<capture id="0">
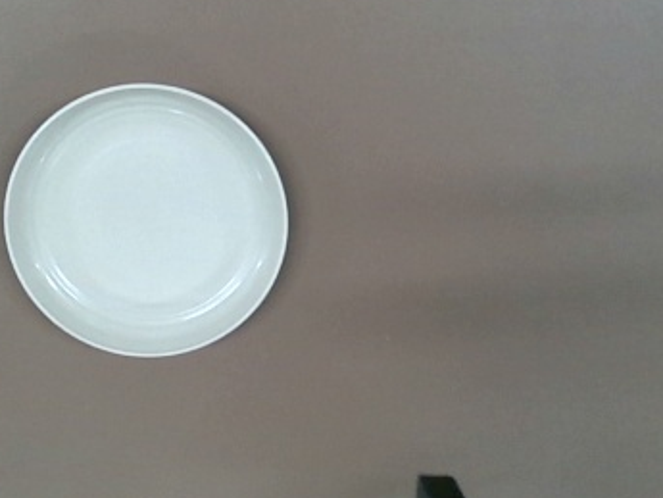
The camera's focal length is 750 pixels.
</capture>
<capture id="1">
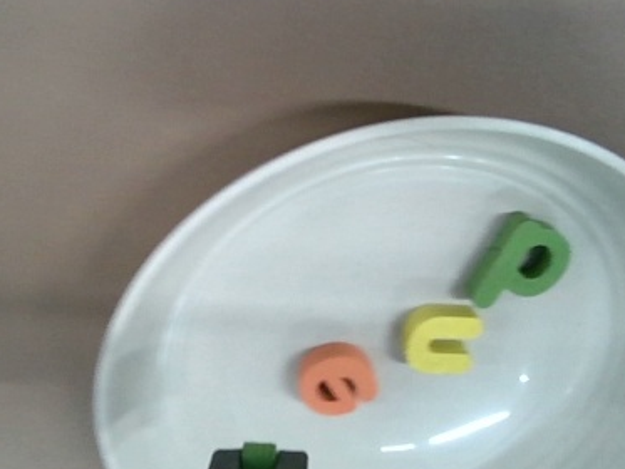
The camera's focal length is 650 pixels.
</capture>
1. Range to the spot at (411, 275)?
approx. 0.207 m
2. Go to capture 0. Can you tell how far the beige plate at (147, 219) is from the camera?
approx. 0.531 m
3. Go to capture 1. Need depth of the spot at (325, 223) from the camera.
approx. 0.194 m
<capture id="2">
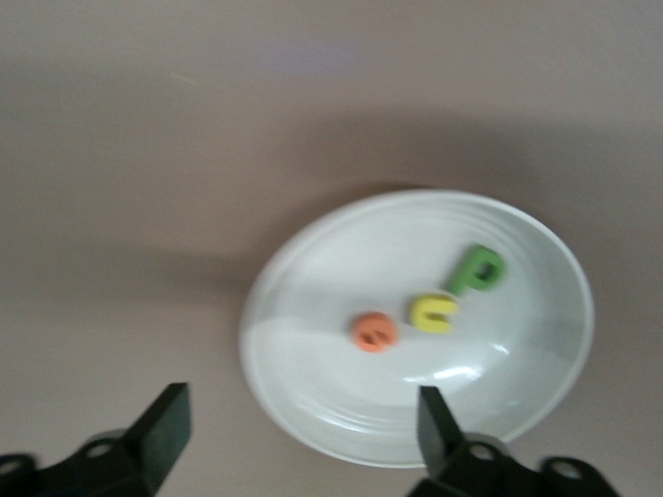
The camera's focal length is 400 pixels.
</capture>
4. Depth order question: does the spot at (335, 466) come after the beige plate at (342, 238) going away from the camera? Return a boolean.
true
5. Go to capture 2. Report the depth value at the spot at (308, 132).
approx. 0.203 m
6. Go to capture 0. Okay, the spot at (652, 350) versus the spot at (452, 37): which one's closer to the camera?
the spot at (452, 37)
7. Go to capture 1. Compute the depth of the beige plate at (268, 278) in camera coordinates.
approx. 0.201 m
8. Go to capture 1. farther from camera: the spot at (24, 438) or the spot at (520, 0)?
the spot at (24, 438)
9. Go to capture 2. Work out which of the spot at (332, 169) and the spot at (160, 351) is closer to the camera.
the spot at (332, 169)
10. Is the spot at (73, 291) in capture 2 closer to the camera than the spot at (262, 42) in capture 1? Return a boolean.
false
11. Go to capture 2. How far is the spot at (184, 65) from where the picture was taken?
approx. 0.190 m
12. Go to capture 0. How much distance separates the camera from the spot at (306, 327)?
approx. 0.577 m
